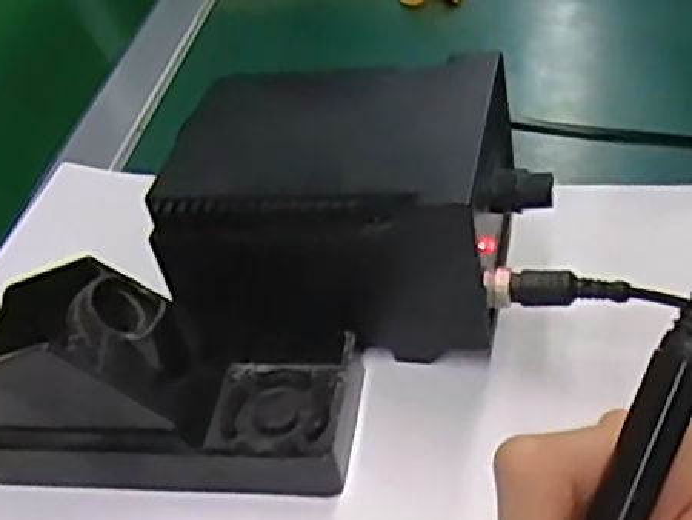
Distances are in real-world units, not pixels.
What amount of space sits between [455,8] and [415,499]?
391mm

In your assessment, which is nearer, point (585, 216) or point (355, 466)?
point (355, 466)

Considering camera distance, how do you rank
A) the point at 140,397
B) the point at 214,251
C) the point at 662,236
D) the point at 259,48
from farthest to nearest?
1. the point at 259,48
2. the point at 662,236
3. the point at 214,251
4. the point at 140,397

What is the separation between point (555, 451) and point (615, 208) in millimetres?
268

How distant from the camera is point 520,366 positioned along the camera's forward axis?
0.401m

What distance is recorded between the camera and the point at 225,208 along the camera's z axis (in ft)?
1.241

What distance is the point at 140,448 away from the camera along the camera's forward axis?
1.183ft

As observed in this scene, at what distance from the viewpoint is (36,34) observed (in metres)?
1.399

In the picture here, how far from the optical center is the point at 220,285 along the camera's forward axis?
400mm

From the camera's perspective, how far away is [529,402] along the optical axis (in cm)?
39.7

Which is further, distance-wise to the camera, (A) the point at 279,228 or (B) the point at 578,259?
(B) the point at 578,259

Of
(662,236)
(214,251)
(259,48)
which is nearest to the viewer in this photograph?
(214,251)

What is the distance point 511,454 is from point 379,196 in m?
0.164

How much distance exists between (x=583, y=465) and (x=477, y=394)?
0.591ft

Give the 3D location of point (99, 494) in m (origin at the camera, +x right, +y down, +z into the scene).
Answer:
(-0.101, 0.096, 0.375)

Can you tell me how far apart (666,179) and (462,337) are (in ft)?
0.519

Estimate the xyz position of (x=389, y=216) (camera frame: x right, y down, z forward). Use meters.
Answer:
(0.017, -0.017, 0.364)

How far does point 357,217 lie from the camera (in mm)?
369

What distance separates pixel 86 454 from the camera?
367 millimetres

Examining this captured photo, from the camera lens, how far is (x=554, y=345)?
0.402 meters

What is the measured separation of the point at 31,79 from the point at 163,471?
1184 millimetres

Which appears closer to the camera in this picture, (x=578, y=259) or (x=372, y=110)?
(x=372, y=110)

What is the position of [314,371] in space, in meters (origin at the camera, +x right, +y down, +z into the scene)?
(-0.014, 0.049, 0.403)
